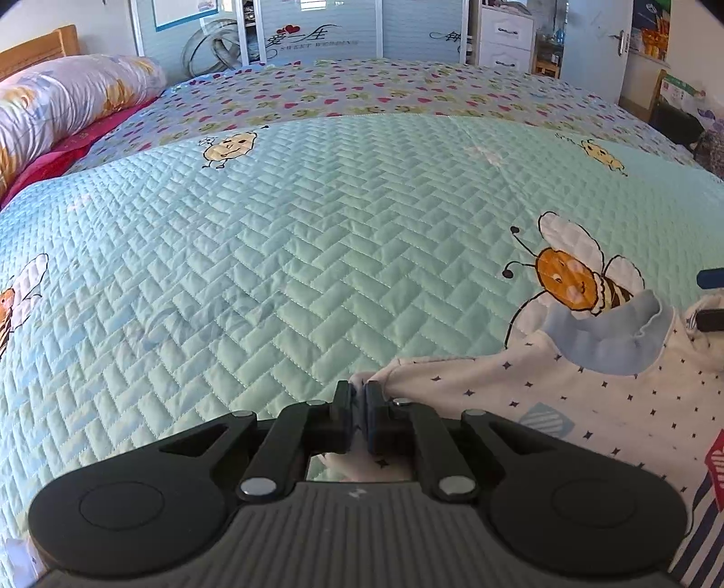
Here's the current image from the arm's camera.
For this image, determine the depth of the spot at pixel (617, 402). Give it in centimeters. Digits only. 14.2
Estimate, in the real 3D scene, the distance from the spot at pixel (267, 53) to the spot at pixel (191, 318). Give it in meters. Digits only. 2.005
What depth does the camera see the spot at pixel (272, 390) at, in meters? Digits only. 0.172
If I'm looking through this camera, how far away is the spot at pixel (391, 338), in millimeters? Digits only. 190
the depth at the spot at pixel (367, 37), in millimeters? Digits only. 1470
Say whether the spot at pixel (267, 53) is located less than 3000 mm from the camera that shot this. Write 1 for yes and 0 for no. 1
